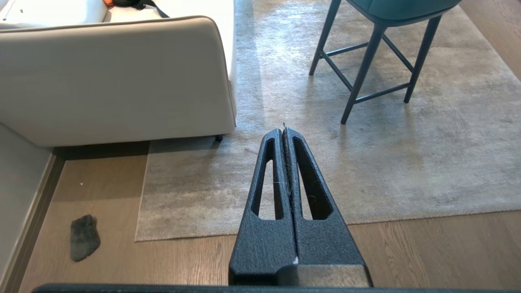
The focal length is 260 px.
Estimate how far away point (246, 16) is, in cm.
174.9
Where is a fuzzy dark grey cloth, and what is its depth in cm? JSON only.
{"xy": [86, 241], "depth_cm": 101.8}
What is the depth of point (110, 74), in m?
0.778
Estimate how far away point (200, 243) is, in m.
1.028
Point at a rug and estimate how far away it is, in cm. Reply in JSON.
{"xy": [420, 160], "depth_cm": 118.6}
